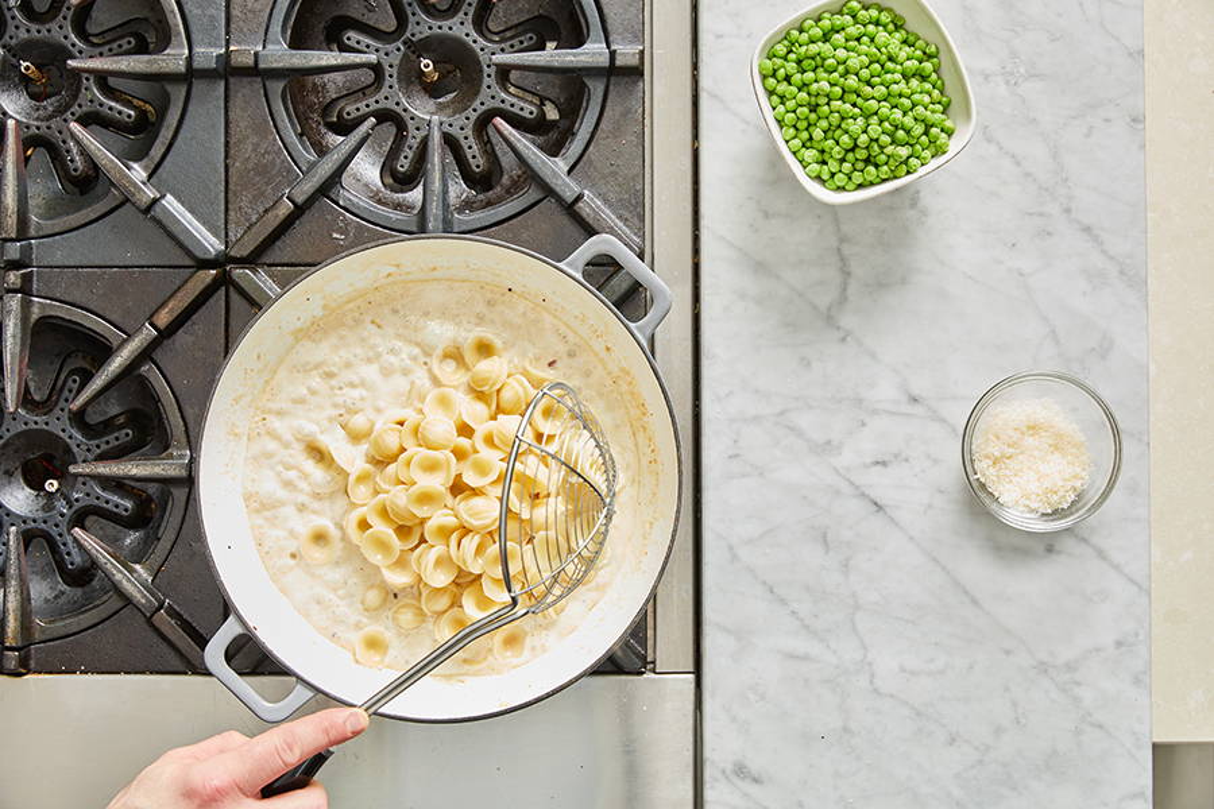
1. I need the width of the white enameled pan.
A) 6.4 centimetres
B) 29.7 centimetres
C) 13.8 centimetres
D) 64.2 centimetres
B
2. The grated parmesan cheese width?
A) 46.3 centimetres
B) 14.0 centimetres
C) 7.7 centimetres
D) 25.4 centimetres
C
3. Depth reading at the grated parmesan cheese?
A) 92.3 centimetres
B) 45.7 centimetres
A
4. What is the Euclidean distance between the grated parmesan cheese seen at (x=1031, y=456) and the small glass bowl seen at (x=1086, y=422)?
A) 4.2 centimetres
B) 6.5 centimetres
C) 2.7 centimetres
A
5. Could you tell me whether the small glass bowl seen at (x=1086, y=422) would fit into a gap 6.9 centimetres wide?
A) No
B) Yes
A
